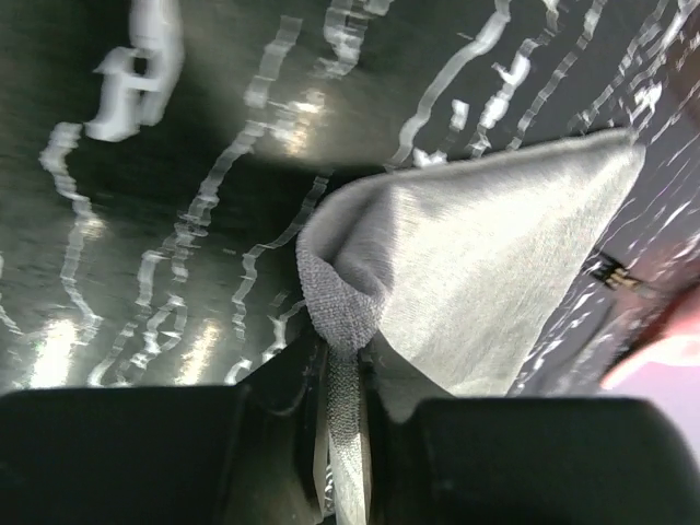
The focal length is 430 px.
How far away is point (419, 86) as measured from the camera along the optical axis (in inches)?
5.77

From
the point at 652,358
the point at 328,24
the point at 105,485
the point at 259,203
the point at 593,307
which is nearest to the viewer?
the point at 105,485

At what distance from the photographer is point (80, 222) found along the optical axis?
0.116 m

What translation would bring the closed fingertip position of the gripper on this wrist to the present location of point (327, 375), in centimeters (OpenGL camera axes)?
(-0.5, -1.2, 2.7)

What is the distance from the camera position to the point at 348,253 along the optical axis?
0.153 m

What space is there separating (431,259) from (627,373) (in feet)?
2.146

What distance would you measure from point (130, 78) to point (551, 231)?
0.219 metres

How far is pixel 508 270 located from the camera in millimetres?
242

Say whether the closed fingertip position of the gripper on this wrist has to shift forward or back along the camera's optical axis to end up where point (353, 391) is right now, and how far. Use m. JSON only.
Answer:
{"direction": "back", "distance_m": 0.024}

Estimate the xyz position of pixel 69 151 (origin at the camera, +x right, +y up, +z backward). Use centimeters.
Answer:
(-7.0, 2.8, -10.4)

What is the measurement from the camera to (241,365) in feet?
0.618

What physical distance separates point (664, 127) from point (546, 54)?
148 millimetres

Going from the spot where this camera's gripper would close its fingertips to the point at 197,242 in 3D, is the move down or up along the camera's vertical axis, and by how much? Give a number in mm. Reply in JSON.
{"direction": "up", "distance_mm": 27}

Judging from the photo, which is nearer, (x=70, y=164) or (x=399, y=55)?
(x=70, y=164)

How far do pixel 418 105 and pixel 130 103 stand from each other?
0.093m

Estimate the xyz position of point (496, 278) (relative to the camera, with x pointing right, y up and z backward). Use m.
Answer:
(0.081, -0.007, -0.239)

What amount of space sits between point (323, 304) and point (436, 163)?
0.267 feet

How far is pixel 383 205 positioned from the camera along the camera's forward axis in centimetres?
16.0

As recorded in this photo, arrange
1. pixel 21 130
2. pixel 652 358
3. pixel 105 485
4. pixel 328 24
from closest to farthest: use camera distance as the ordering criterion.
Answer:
pixel 105 485
pixel 21 130
pixel 328 24
pixel 652 358

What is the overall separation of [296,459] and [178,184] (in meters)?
0.088

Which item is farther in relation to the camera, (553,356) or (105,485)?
(553,356)

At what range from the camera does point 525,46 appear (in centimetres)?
16.0

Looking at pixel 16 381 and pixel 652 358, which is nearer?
pixel 16 381

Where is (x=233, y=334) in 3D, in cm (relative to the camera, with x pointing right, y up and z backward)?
(-4.8, -2.8, -17.4)

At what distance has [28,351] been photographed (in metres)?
0.131

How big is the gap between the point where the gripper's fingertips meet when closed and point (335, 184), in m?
0.049

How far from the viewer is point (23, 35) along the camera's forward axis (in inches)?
3.44
